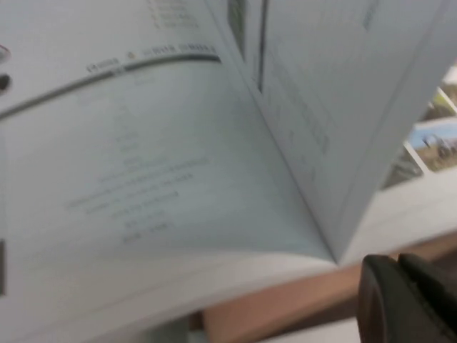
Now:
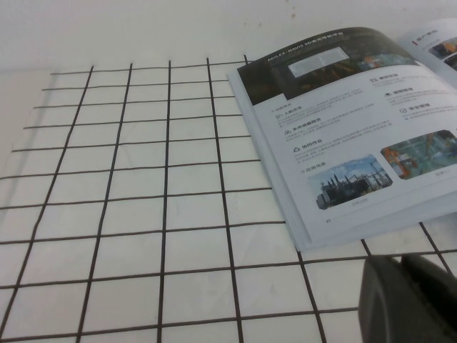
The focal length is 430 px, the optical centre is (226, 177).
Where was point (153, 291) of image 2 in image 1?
out of view
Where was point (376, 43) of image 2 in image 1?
out of view
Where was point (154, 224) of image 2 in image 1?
out of view
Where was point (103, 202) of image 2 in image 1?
out of view
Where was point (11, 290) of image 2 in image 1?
out of view
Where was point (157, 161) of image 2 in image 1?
out of view
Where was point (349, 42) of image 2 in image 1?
out of view
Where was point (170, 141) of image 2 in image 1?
out of view
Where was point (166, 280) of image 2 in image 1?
out of view
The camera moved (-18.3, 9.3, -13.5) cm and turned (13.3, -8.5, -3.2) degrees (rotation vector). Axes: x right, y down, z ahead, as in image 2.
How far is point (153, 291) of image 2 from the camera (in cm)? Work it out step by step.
In image 1: out of view, so can't triangulate
Depth ≈ 29.4 cm
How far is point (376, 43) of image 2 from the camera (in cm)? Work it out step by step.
In image 1: out of view, so can't triangulate
Depth ≈ 52.2 cm
